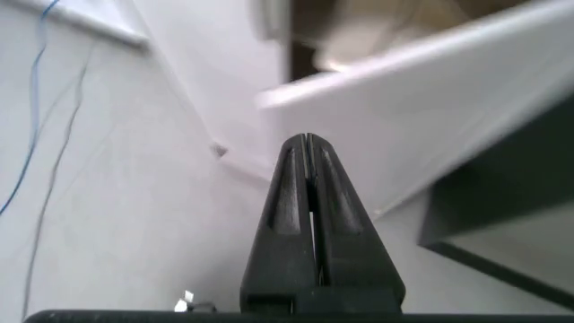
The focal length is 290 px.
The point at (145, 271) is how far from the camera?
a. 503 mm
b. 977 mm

b

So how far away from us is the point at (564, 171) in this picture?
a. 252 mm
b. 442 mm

b

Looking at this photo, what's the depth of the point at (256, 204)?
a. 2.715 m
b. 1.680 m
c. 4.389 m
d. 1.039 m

d

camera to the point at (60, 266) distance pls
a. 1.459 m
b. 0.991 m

b

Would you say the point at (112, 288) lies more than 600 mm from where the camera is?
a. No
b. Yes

b

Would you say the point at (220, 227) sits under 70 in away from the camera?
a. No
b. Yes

b

